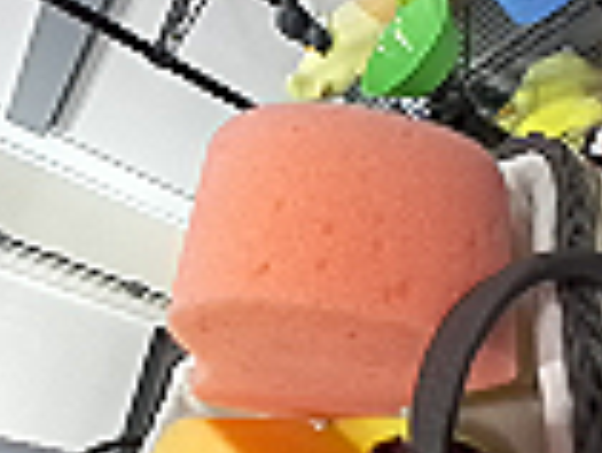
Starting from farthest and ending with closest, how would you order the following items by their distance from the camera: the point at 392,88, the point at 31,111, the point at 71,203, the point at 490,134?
1. the point at 71,203
2. the point at 31,111
3. the point at 490,134
4. the point at 392,88

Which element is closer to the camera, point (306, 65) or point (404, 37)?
point (404, 37)

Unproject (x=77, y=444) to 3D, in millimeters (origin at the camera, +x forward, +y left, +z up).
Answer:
(2779, 1203, -1178)

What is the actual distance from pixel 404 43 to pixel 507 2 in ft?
0.803

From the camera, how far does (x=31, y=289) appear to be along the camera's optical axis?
278.8cm

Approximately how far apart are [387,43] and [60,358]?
2.606 meters

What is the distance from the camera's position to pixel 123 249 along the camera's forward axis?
2.849m

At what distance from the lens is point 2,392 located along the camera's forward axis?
8.591 ft

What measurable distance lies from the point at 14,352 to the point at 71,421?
48.4cm

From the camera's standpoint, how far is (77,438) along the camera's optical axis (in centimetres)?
279.9

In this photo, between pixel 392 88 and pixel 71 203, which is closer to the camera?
pixel 392 88

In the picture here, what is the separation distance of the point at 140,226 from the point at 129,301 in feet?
1.805

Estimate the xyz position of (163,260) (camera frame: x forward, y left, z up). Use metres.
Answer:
(2.931, 0.786, -0.197)

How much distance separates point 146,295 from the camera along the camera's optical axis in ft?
10.112

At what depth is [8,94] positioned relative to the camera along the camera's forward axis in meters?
1.566

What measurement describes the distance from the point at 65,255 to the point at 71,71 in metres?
1.748

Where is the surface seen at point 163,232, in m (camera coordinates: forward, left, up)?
(2.725, 0.731, -0.030)

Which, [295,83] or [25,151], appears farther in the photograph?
[25,151]

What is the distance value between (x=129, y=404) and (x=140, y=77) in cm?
220.9

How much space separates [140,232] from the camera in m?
2.731

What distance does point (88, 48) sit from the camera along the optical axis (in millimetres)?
1357

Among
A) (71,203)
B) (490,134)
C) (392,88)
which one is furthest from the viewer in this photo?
(71,203)

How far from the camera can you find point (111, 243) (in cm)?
280.9
